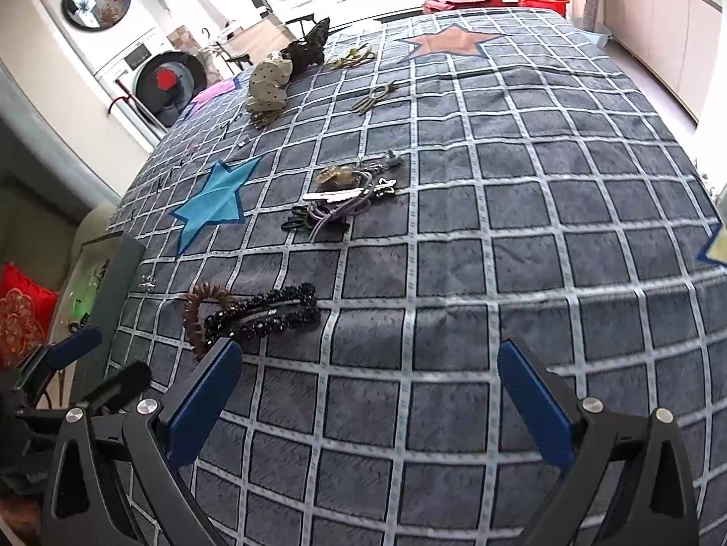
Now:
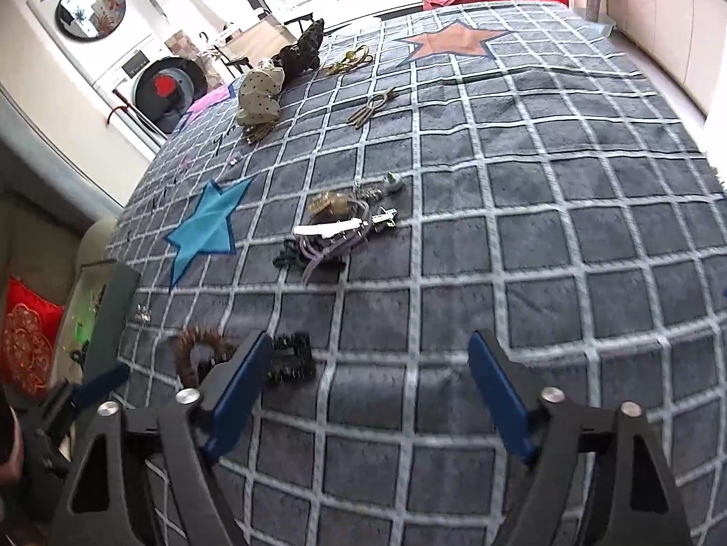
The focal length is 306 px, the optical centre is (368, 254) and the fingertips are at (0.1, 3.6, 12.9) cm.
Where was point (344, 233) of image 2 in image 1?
[349, 199]
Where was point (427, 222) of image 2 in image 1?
[423, 190]
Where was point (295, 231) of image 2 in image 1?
[303, 199]
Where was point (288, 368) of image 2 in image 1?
[294, 314]
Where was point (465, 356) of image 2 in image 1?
[458, 299]
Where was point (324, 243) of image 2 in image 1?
[330, 207]
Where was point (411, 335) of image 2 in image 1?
[409, 282]
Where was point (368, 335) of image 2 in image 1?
[370, 284]
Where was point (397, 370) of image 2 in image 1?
[396, 312]
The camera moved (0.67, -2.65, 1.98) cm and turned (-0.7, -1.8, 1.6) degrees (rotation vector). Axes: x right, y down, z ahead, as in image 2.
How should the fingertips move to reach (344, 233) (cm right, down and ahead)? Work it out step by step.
Same point in image 1: (349, 199)
Lens distortion: small
Without the rotation = (349, 199) rotated by (0.7, 1.8, -1.6) degrees = (357, 196)
Shift in y = 196 - 233 = -37 px
Pixels from centre = 196 - 254 = -58 px
Depth = (focal length · move down - pixels from centre · move ahead) / shift = (306 · (-2.65) - (-58) · 1.98) / (-37) = (-810.9 - (-114.84)) / (-37) = -696.06 / (-37) = 18.8 cm
Right of the camera = (x - centre x) · depth / focal length = (344 - 368) · 18.8 / 306 = -1.5 cm
Down from the camera = (y - centre y) · depth / focal length = (233 - 254) · 18.8 / 306 = -1.3 cm
From the fingertips = (right, down, depth) - fingertips = (-1.5, -1.3, 18.8) - (0.1, 3.6, 12.9) = (-1.6, -4.9, 5.9) cm
If I closed now, would that point be between the fingertips? no
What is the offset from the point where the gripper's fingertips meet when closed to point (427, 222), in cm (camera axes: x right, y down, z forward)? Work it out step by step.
Same point in image 1: (423, 190)
Lens distortion: small
Without the rotation = (423, 190) rotated by (0.7, 1.8, -1.6) degrees = (431, 184)
Shift in y = 184 - 222 = -38 px
Pixels from centre = 184 - 254 = -70 px
Depth = (focal length · move down - pixels from centre · move ahead) / shift = (306 · (-2.65) - (-70) · 1.98) / (-38) = (-810.9 - (-138.6)) / (-38) = -672.3 / (-38) = 17.7 cm
Right of the camera = (x - centre x) · depth / focal length = (427 - 368) · 17.7 / 306 = 3.4 cm
Down from the camera = (y - centre y) · depth / focal length = (222 - 254) · 17.7 / 306 = -1.9 cm
From the fingertips = (right, down, depth) - fingertips = (3.4, -1.9, 17.7) - (0.1, 3.6, 12.9) = (3.3, -5.5, 4.8) cm
If I closed now, would that point be between the fingertips? no
